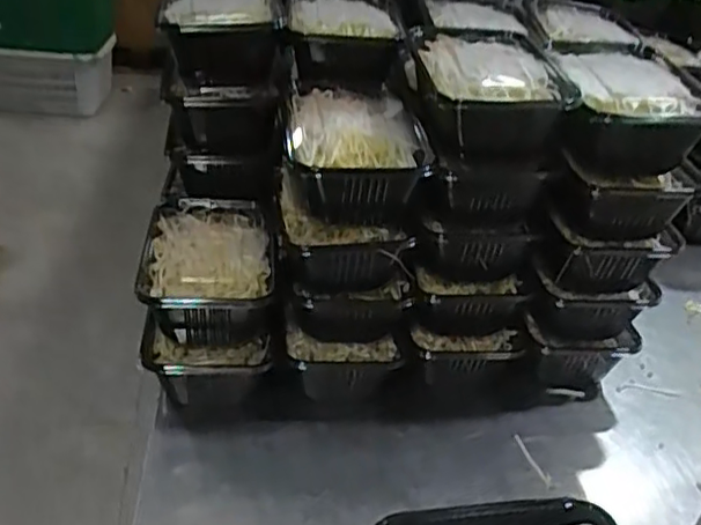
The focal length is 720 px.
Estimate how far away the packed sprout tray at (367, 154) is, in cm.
63.2
